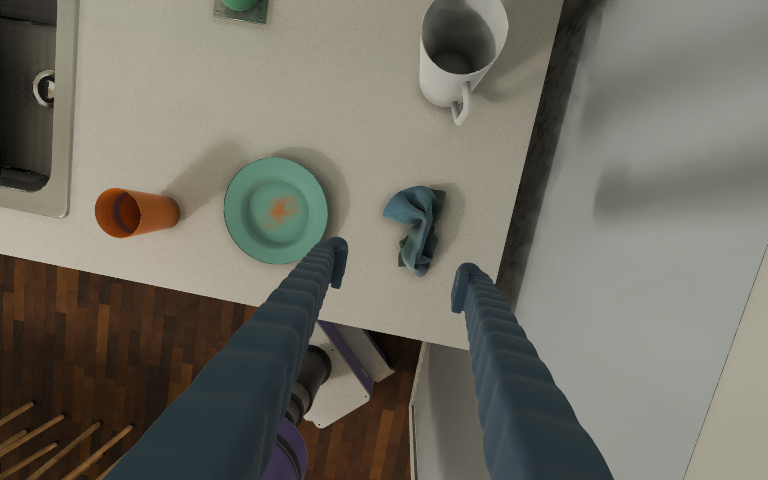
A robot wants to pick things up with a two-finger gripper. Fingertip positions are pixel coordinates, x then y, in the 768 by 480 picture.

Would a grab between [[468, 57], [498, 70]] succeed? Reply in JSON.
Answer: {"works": false, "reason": "blocked"}

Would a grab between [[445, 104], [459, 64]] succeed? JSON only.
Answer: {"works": true}

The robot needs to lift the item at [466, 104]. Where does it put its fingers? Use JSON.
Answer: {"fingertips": [[415, 74], [476, 96]]}

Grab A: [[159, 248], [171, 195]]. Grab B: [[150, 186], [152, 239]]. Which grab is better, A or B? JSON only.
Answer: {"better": "B", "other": "slips"}

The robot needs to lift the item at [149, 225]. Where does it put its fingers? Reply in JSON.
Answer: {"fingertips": [[150, 184], [152, 240]]}

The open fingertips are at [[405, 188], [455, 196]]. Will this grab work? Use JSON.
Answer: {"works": false, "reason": "slips"}

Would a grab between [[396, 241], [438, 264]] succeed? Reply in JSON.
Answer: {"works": true}

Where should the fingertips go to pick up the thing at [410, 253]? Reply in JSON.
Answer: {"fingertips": [[398, 231], [448, 239]]}

